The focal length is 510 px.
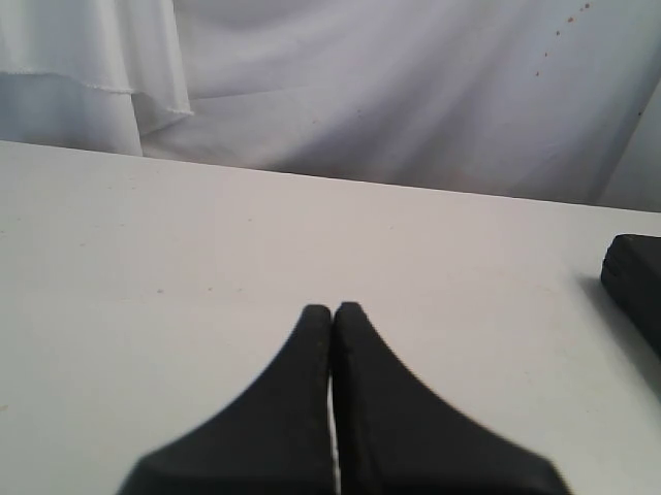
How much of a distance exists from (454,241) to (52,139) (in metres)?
0.58

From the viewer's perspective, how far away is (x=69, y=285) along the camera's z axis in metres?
0.44

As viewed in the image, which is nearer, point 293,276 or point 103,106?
point 293,276

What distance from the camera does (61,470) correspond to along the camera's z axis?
0.958 feet

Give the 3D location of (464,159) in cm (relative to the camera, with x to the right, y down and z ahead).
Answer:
(22.1, -10.7, 83.1)

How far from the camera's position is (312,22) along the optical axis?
0.72m

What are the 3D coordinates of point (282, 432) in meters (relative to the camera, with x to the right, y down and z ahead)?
(-0.006, 0.026, 0.064)

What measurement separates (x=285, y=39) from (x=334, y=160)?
19.8cm

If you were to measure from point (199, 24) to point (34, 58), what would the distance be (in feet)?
0.73

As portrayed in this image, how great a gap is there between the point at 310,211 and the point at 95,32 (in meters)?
0.38

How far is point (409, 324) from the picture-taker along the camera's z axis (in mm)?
428

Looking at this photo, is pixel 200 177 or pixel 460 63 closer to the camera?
pixel 200 177

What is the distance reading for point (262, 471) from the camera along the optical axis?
0.05 metres

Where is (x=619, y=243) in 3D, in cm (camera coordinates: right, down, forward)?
(27.1, 1.8, 47.9)

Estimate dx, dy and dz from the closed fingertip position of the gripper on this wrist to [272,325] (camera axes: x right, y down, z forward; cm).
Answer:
(-4.8, 5.0, 29.4)

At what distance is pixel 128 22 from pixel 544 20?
22.96 inches

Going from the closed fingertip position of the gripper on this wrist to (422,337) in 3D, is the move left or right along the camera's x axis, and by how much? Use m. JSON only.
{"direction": "right", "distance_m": 0.075}

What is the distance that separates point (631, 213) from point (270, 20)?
0.55 m

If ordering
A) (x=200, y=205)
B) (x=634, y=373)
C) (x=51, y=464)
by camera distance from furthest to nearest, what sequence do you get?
(x=200, y=205) → (x=634, y=373) → (x=51, y=464)

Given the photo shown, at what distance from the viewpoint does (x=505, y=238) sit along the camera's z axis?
0.57 m

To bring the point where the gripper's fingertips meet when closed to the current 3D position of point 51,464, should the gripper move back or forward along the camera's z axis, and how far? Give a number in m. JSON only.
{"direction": "forward", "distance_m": 0.176}

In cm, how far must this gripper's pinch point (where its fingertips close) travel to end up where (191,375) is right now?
27.1

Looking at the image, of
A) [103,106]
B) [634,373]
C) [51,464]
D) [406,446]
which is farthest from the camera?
[103,106]

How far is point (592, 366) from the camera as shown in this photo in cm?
40.2

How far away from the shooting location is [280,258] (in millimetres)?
501

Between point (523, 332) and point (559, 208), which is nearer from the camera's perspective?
point (523, 332)

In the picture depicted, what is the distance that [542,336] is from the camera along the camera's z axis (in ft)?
1.41
